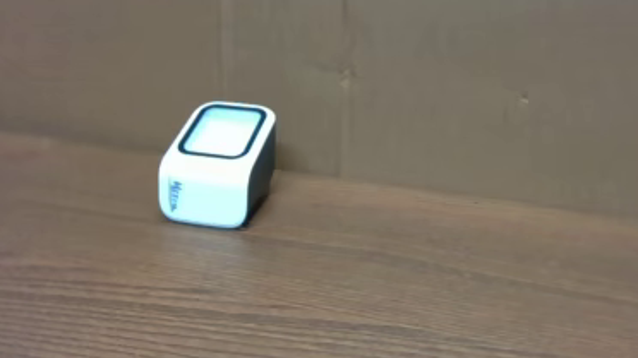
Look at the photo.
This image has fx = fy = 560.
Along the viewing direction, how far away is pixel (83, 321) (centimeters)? The camera is 41.0 centimeters from pixel (83, 321).
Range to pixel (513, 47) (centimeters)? I'd say 55.4 centimeters.
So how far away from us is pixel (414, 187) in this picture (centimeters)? I'd estimate 63.9 centimeters.
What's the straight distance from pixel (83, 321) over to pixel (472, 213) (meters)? Looks like 0.379 meters.
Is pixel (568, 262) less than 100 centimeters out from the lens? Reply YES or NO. YES
